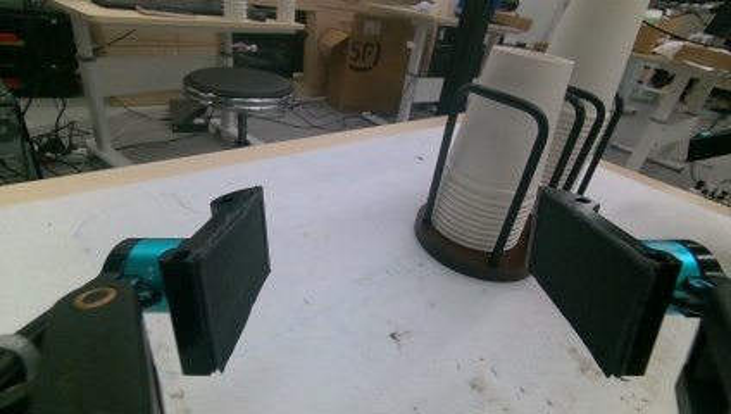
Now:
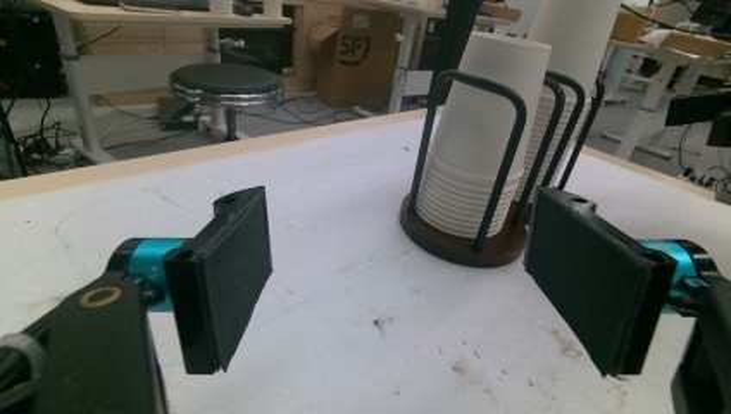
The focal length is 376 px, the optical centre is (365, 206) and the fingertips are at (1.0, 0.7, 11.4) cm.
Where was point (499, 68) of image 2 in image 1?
[520, 83]
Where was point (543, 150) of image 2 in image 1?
[562, 164]
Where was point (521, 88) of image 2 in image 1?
[543, 103]
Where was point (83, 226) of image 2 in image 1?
[102, 231]
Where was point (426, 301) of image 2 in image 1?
[443, 314]
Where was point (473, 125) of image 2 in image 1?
[492, 138]
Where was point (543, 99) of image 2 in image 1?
[563, 113]
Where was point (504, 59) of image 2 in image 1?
[525, 74]
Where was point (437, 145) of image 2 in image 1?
[454, 157]
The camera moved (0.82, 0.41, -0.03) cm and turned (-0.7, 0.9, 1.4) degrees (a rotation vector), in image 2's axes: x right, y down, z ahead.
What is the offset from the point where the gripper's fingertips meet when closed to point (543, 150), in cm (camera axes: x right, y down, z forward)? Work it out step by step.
Same point in image 1: (562, 164)
Lens distortion: small
Without the rotation = (562, 164) rotated by (0.7, -0.9, -1.4) degrees = (554, 155)
Parallax in x = 554 - 543 = 11 px
Pixels from centre = 554 - 365 = 189 px
Depth = (focal length · move right - pixels from centre · move ahead) / parallax = (376 · 0.82 - 189 · (-0.03)) / 11 = (308.32 - (-5.67)) / 11 = 313.99 / 11 = 28.5 cm
Right of the camera = (x - centre x) · depth / focal length = (543 - 365) · 28.5 / 376 = 13.5 cm
Down from the camera = (y - centre y) · depth / focal length = (150 - 206) · 28.5 / 376 = -4.2 cm
Offset = (right, down, depth) - fingertips = (13.5, -4.2, 28.5) - (1.0, 0.7, 11.4) = (12.5, -4.9, 17.1) cm
Between the fingers? no
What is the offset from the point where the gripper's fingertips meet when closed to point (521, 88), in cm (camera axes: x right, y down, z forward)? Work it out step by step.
Same point in image 1: (543, 103)
Lens distortion: small
Without the rotation = (543, 103) rotated by (0.7, -0.9, -1.4) degrees = (534, 95)
Parallax in x = 534 - 521 = 13 px
Pixels from centre = 534 - 365 = 169 px
Depth = (focal length · move right - pixels from centre · move ahead) / parallax = (376 · 0.82 - 169 · (-0.03)) / 13 = (308.32 - (-5.07)) / 13 = 313.39 / 13 = 24.1 cm
Right of the camera = (x - centre x) · depth / focal length = (521 - 365) · 24.1 / 376 = 10.0 cm
Down from the camera = (y - centre y) · depth / focal length = (88 - 206) · 24.1 / 376 = -7.6 cm
Offset = (right, down, depth) - fingertips = (10.0, -7.6, 24.1) - (1.0, 0.7, 11.4) = (9.0, -8.3, 12.7) cm
Between the fingers? no
